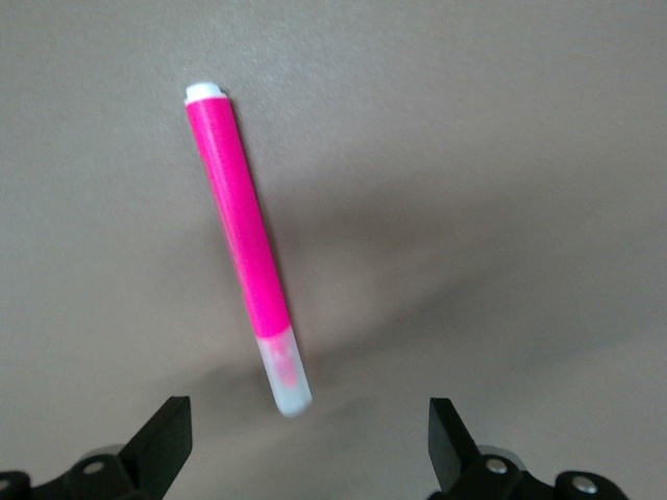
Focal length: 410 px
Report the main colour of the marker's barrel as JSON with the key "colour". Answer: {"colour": "pink"}
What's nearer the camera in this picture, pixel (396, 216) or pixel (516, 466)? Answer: pixel (516, 466)
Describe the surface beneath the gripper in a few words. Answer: A plain, smooth grey surface
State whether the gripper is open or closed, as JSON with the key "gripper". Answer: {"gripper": "open"}
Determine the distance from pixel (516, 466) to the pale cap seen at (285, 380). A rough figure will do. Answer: about 10 cm
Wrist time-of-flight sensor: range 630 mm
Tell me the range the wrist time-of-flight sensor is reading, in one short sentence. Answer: The wrist time-of-flight sensor reads 630 mm.
